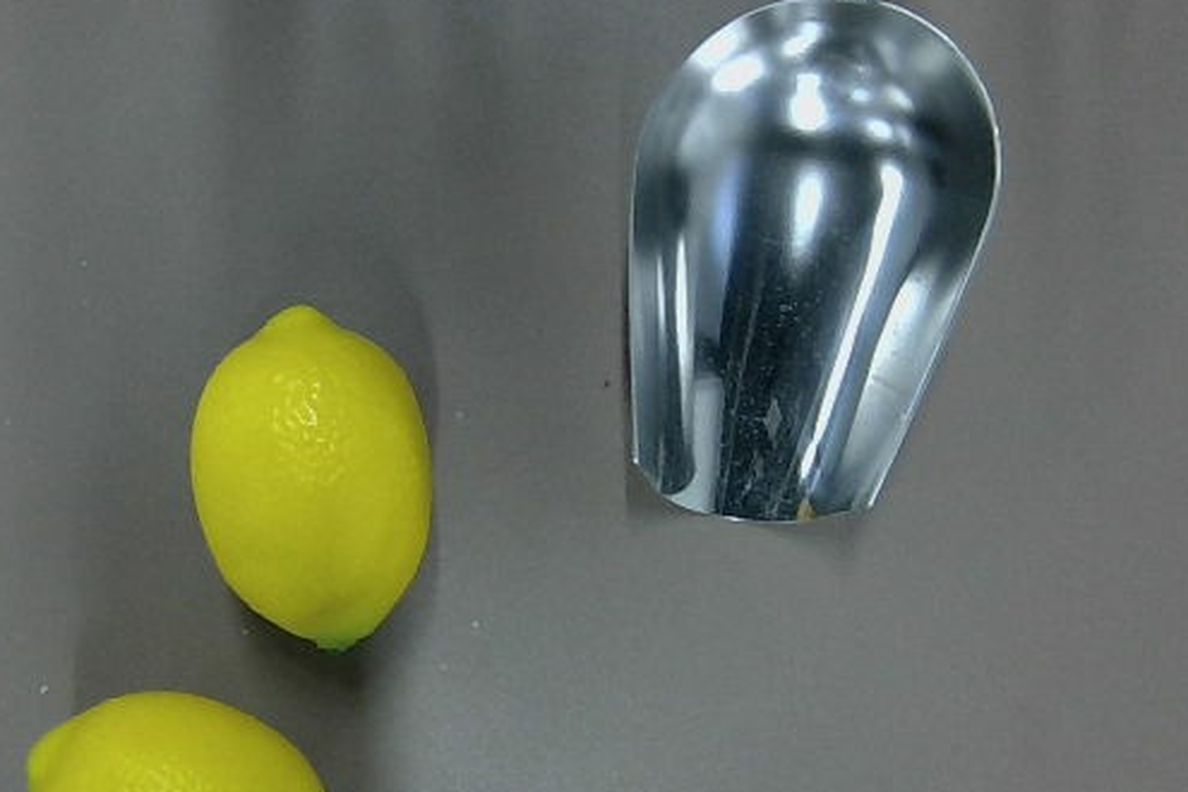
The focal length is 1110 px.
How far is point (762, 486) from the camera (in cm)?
32.4
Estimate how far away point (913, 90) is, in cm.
30.0
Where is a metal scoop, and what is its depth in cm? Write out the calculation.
Pixel: (819, 147)
Edges: (639, 144), (994, 184)
Span in pixels = sqrt((994 - 639)**2 + (184 - 144)**2) = 357 px
Physical span ~ 9.6 cm
Depth = focal length * physical span / span in pixels = 1110 * 9.6 / 357 = 29.8 cm
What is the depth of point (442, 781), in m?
0.339
